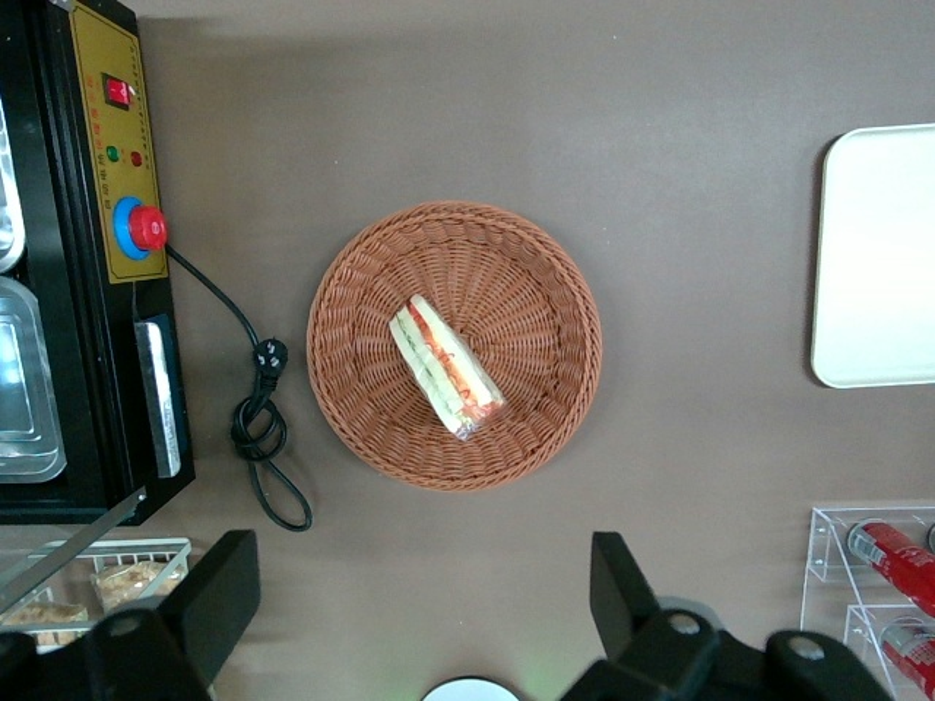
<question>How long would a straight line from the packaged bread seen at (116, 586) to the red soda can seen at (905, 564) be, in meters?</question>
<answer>0.866</answer>
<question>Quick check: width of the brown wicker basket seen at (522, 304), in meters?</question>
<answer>0.289</answer>
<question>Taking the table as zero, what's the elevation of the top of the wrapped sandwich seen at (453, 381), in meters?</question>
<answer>0.129</answer>
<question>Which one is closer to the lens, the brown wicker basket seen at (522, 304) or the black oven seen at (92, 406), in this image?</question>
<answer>black oven</answer>
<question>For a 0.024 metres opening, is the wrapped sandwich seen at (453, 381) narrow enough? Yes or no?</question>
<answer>no</answer>
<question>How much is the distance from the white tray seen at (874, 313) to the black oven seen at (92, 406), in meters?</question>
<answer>0.769</answer>
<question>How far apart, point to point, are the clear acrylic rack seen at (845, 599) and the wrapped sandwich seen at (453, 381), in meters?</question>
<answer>0.557</answer>
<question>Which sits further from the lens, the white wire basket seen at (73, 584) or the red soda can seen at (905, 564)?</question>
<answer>white wire basket</answer>
